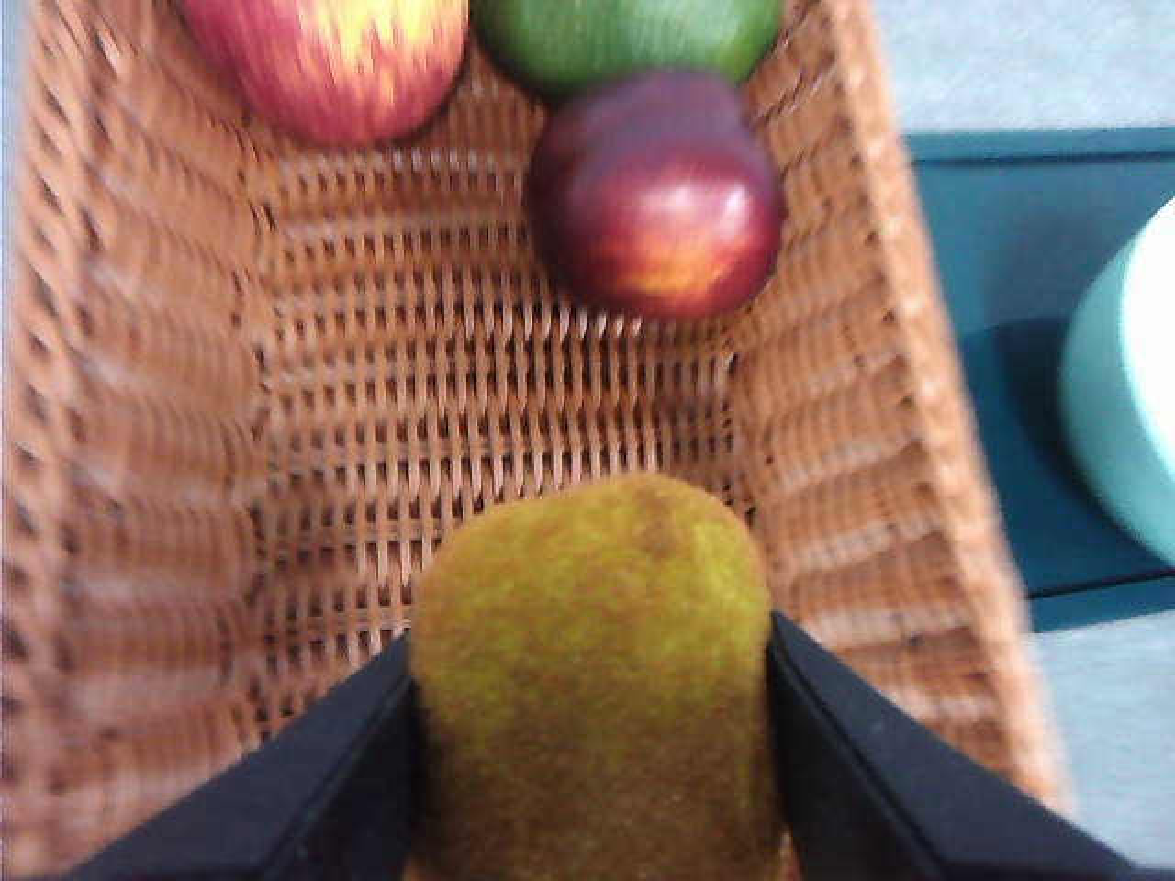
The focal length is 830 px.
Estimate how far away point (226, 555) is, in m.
0.196
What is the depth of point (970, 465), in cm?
18.5
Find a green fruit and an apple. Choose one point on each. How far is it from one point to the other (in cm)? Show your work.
Green fruit: pixel (625, 32), depth ≈ 21.3 cm
Apple: pixel (331, 66), depth ≈ 19.6 cm
Offset in the image plane ≈ 7.1 cm
Depth offset = 21.3 - 19.6 = 1.7 cm
Straight-line distance = √(offset in the image plane² + depth offset²) = √(7.1² + 1.7²) = 7.3 cm
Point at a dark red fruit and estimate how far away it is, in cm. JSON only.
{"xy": [660, 195], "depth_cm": 19.0}
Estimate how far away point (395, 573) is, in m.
0.210
